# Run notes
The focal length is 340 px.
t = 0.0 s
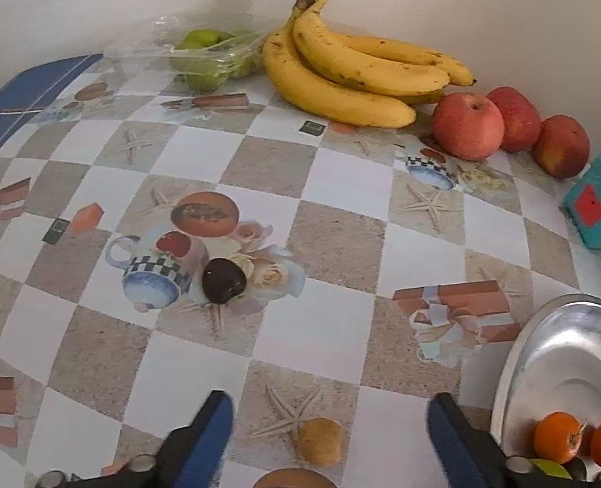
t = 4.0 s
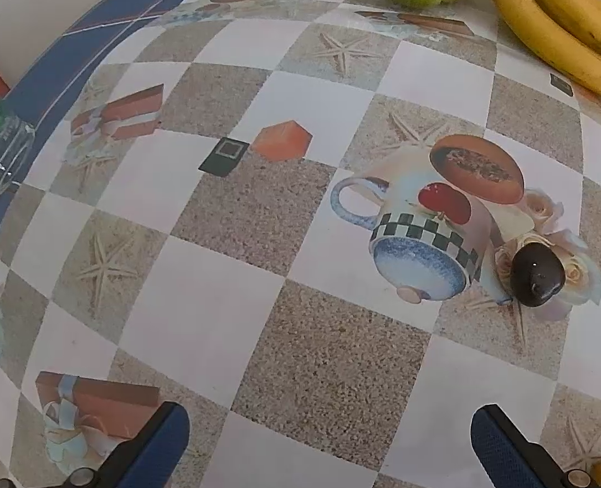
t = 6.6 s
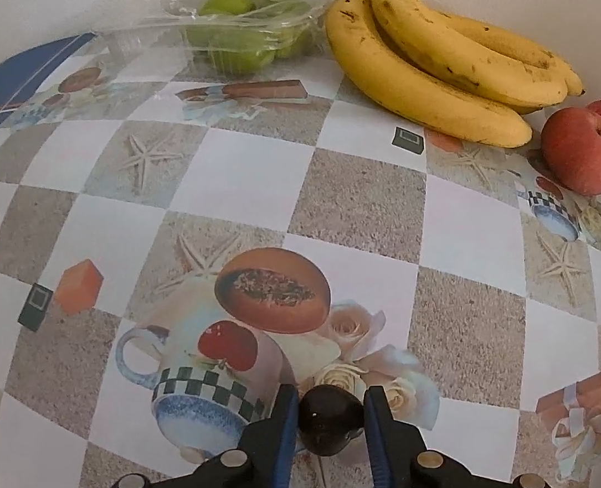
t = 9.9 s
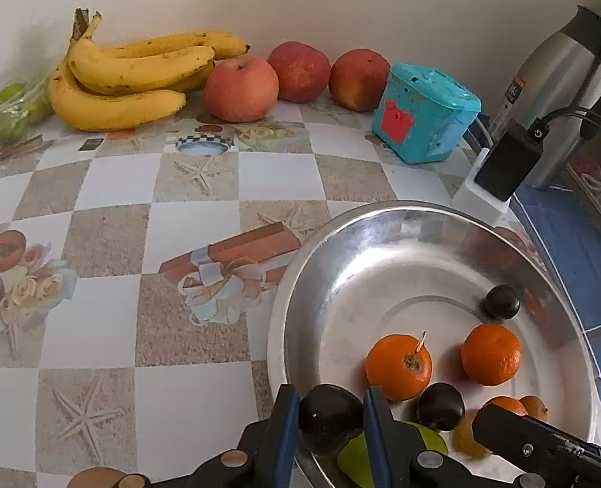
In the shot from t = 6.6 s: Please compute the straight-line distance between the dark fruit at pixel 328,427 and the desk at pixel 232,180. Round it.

A string stretched from the dark fruit at pixel 328,427 to the desk at pixel 232,180 would measure 0.13 metres.

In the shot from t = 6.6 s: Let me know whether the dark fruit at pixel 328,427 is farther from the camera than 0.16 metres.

No.

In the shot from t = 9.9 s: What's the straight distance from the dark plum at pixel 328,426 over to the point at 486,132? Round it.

The distance of the dark plum at pixel 328,426 from the point at 486,132 is about 0.44 metres.

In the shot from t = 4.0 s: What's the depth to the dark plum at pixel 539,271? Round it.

Looking through the camera, the dark plum at pixel 539,271 is about 0.11 metres away.

